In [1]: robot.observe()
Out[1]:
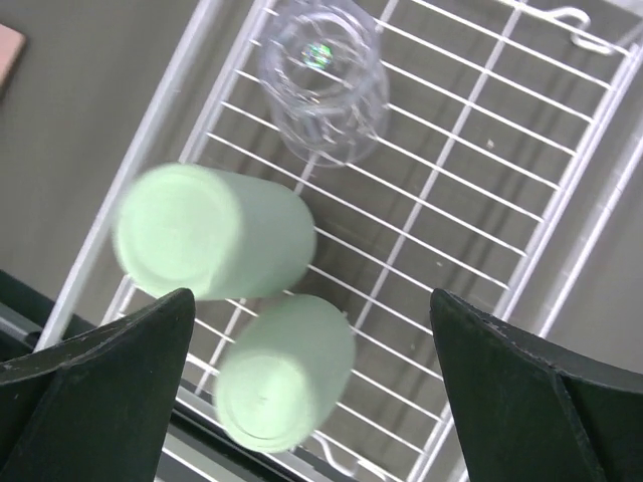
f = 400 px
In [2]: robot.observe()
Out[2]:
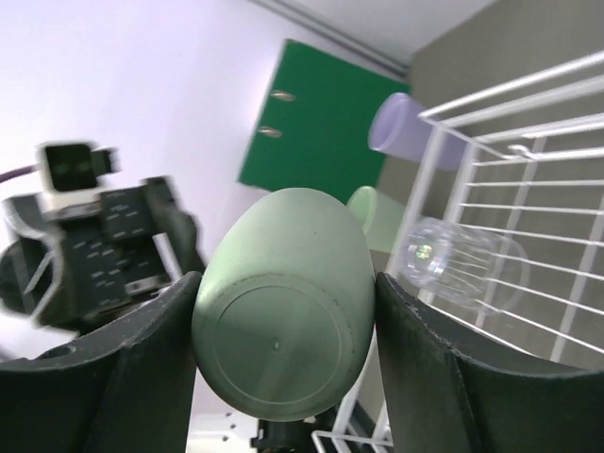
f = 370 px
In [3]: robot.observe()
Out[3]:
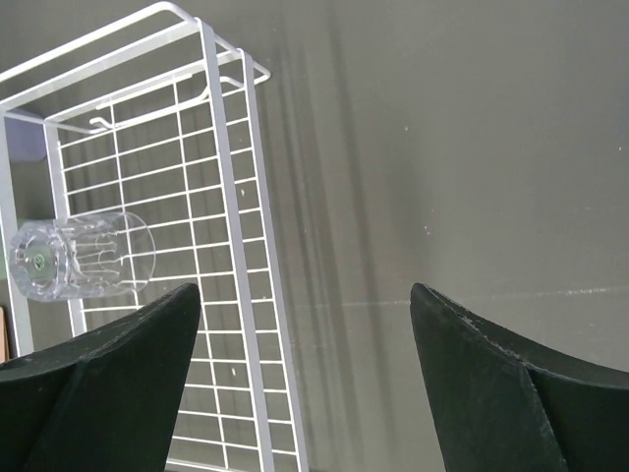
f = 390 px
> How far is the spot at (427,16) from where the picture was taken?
Looks like 30.8 cm.
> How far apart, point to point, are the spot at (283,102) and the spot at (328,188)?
Somewhere around 9.4 cm.
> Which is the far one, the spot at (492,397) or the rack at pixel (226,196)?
The rack at pixel (226,196) is deeper.
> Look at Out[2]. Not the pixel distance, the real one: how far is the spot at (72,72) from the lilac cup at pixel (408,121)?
The distance is about 66.3 cm.
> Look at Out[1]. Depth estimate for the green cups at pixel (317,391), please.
Depth: 18.8 cm.
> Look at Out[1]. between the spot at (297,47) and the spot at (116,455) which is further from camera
the spot at (297,47)
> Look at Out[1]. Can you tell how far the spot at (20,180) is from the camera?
Roughly 37.1 cm.
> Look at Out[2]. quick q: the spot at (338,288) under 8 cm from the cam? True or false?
false
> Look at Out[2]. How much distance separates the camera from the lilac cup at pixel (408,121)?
It's about 49.7 cm away.
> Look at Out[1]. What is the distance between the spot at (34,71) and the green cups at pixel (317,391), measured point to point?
It comes to 40.3 cm.
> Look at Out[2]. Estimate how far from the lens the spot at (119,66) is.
It's roughly 74.5 cm from the lens.
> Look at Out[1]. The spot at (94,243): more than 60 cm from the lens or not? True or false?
false
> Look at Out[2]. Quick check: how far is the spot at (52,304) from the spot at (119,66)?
Best guess: 67.8 cm.
